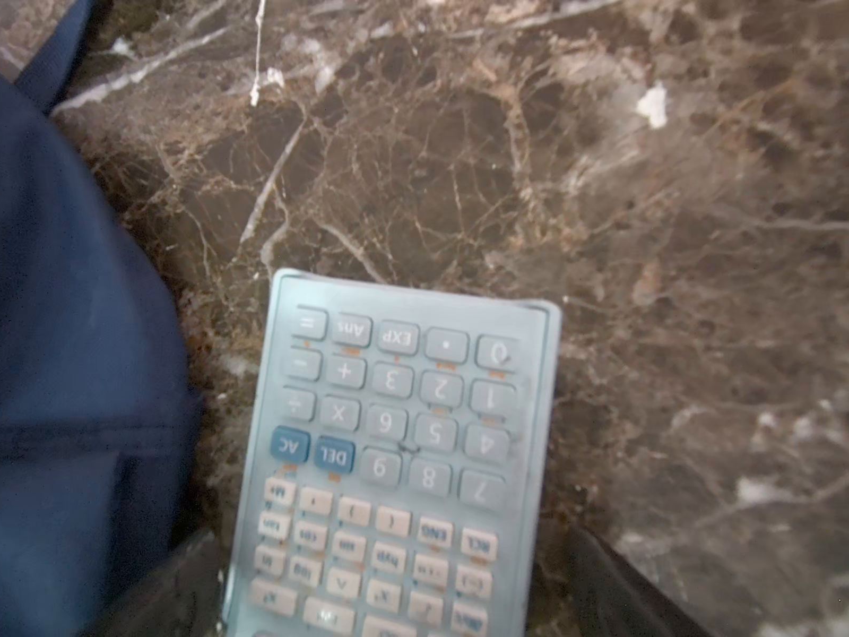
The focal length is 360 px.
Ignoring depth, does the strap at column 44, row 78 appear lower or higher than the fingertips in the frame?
Higher.
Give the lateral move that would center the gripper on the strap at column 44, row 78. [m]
Left: 0.139 metres.
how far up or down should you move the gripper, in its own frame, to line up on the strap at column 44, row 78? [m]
Up: 0.104 metres.
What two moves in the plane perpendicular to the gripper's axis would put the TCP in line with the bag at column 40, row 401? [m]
Left: 0.096 metres, up: 0.024 metres.
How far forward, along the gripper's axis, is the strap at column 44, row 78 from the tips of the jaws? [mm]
Approximately 112 millimetres.
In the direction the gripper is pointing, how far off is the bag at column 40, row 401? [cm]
Approximately 1.8 centimetres.
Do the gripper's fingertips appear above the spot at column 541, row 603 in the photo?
Yes.
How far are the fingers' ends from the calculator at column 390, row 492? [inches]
Approximately 0.3 inches.
